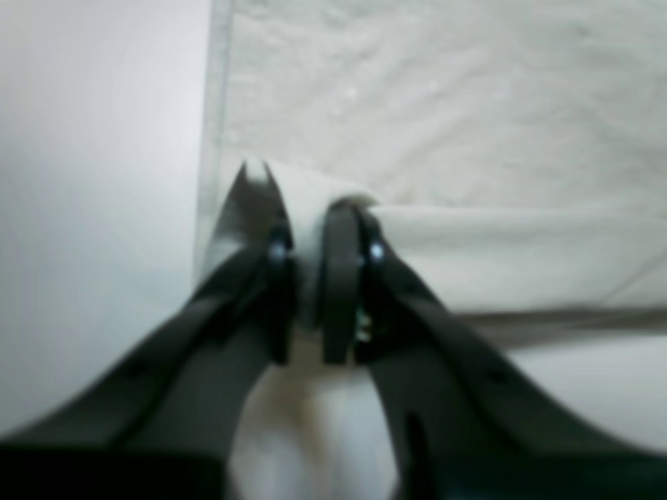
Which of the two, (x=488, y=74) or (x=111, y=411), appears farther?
(x=488, y=74)

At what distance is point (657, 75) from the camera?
248mm

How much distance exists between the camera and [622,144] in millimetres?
235

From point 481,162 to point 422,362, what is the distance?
172 millimetres

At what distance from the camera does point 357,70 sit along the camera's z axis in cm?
20.6

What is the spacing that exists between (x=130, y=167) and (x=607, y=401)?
28.3 centimetres

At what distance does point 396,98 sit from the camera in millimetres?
209

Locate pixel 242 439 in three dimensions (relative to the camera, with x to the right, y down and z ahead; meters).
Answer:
(-0.043, 0.090, 0.175)

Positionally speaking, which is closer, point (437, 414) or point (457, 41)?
point (437, 414)

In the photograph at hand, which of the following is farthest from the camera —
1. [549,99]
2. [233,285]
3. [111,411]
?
[549,99]

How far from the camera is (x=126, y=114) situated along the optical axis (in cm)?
17.9

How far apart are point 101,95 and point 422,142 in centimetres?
16.5

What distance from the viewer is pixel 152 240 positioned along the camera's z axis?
0.175 meters

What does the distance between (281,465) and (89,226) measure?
0.474 ft

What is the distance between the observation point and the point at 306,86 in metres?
0.199

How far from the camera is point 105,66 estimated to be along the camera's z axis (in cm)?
18.0

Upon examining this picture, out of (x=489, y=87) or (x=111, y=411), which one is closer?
(x=111, y=411)

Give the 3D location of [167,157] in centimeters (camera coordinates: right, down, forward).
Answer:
(-8.1, -4.5, 18.1)

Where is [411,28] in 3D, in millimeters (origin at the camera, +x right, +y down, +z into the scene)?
(44, -125, 216)

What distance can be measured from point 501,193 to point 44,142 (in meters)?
0.235

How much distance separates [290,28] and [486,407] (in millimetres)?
209

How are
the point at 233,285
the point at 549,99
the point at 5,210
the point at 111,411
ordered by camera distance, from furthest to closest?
1. the point at 549,99
2. the point at 5,210
3. the point at 233,285
4. the point at 111,411

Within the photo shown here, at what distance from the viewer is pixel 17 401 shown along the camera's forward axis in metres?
0.156
